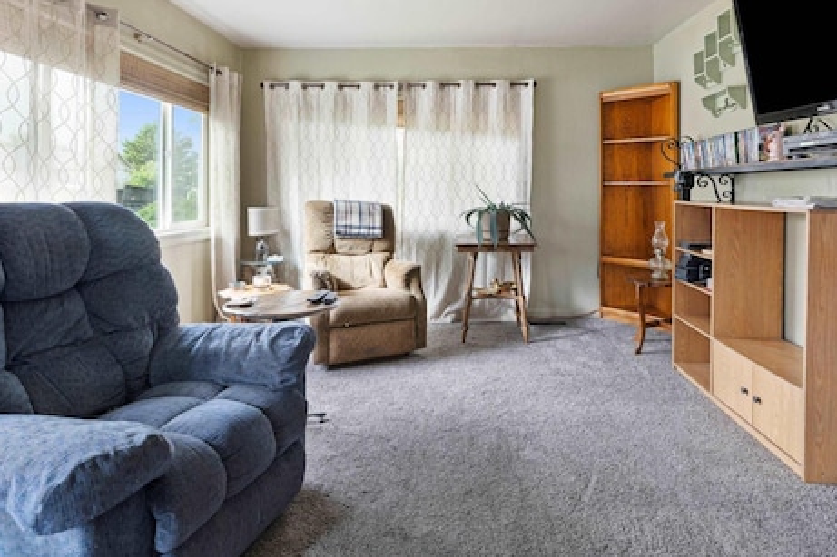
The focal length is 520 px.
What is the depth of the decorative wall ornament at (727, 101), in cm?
329.9
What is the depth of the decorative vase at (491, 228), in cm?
396.1
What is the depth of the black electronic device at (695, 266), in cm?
306.8
